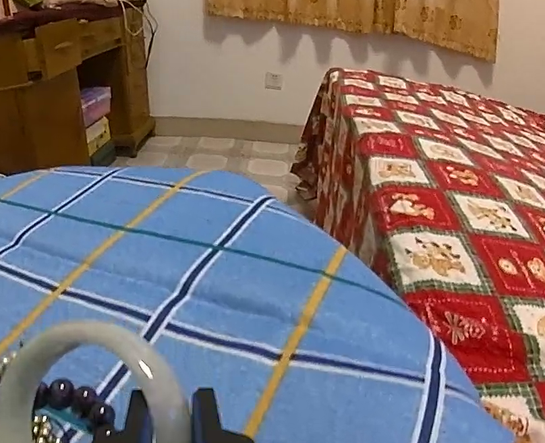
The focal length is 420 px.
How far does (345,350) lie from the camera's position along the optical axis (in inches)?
8.30

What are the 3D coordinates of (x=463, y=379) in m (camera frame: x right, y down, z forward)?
(0.106, 0.076, 0.193)

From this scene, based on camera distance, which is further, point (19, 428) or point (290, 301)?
point (290, 301)

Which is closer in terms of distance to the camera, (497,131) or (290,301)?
(290,301)

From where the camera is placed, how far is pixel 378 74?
120.1 cm

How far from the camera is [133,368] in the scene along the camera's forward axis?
106mm

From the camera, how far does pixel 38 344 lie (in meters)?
0.12

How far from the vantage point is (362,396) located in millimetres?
180

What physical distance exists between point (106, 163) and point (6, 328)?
1789 mm

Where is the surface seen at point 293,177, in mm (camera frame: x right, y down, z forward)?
(103, -204, 1925)

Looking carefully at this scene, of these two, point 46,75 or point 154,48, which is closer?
point 46,75

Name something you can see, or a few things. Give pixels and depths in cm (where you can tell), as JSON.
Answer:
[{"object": "blue checked cloth", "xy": [180, 275], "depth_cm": 26.7}, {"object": "pale jade bangle", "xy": [45, 369]}, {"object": "wooden desk", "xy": [25, 86], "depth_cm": 99.7}]

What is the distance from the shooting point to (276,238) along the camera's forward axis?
0.31 meters

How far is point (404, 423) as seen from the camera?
0.534ft

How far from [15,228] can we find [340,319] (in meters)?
0.27

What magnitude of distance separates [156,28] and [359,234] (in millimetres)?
1898

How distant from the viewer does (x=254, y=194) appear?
37.7 cm

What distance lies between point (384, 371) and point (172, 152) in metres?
2.01
